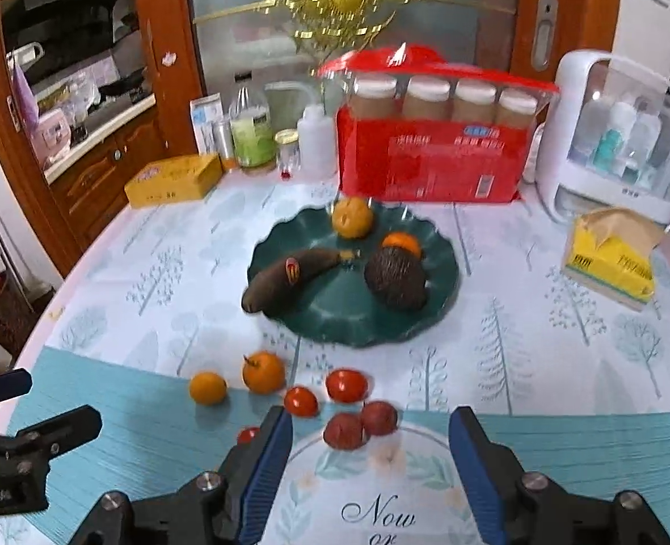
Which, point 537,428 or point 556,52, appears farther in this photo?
point 556,52

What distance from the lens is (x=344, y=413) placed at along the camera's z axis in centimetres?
26.4

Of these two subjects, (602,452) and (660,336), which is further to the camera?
(660,336)

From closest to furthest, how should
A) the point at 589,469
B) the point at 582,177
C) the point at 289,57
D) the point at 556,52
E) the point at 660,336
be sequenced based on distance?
the point at 589,469
the point at 660,336
the point at 582,177
the point at 556,52
the point at 289,57

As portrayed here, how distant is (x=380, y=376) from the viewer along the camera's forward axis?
12.15 inches

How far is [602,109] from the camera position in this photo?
0.393 m

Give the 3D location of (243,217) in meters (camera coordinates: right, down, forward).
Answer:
(-0.141, -0.086, 0.520)

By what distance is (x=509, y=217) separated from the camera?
483 millimetres

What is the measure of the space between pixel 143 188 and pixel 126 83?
1.507m

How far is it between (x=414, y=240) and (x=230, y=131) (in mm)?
422

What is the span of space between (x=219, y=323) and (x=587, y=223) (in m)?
0.482

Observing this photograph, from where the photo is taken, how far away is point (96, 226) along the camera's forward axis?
4.085 ft

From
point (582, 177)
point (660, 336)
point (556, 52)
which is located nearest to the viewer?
point (660, 336)

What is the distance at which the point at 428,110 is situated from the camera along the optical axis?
39.8cm

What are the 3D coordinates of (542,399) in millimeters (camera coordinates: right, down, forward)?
(197, 117, 271)

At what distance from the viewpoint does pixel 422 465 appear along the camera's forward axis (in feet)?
0.799

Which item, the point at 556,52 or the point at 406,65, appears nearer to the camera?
the point at 406,65

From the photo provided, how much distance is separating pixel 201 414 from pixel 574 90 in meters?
0.595

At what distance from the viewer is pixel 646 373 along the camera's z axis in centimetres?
26.7

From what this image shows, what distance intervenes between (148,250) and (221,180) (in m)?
0.207

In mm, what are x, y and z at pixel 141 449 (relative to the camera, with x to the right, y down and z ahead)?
(-193, 160, 266)

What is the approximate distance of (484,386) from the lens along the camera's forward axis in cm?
29.0

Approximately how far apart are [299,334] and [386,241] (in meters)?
0.150
